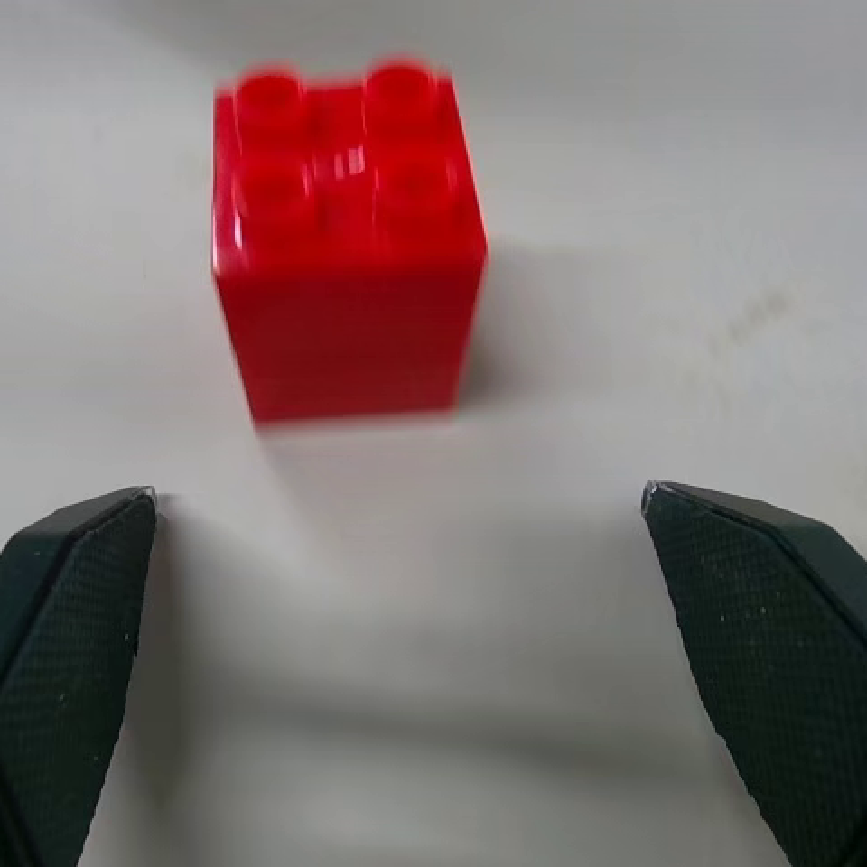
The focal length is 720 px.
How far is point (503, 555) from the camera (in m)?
0.097
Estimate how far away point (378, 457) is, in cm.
10.4
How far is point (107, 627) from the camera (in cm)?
7.8
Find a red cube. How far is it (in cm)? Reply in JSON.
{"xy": [349, 244], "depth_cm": 8.1}
